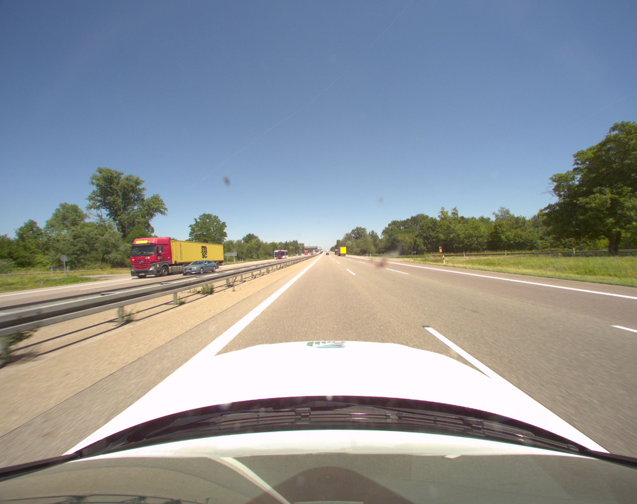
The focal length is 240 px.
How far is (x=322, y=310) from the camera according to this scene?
249 inches

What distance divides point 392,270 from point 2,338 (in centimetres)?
1949

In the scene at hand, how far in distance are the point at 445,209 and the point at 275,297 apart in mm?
72470

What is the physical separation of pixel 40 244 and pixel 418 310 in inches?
3461

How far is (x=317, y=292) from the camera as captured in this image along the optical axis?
912cm

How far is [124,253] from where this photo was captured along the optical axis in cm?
5625

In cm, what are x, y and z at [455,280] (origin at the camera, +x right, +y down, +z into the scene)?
(686, 154, 1234)

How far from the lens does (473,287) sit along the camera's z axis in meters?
9.96

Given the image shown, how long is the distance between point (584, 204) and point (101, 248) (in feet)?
278

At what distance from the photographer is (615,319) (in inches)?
204

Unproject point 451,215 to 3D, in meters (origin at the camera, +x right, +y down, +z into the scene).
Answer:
(36.11, -9.66, 67.03)

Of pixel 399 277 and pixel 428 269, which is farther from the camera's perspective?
pixel 428 269

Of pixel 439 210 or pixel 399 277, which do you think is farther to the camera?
pixel 439 210

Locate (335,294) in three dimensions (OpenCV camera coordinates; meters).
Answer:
(0.46, 1.59, 8.84)

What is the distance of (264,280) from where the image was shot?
46.6 feet

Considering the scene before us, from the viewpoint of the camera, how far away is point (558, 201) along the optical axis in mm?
27491

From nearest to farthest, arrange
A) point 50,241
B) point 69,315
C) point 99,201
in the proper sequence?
point 69,315 < point 50,241 < point 99,201

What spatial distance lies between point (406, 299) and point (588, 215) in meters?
27.5

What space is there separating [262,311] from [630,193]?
33.3 metres

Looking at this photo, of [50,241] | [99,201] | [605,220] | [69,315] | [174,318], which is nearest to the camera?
[69,315]

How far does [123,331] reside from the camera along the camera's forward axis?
486 cm

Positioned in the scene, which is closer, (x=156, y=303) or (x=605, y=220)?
(x=156, y=303)

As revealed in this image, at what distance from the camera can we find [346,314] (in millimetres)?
5880
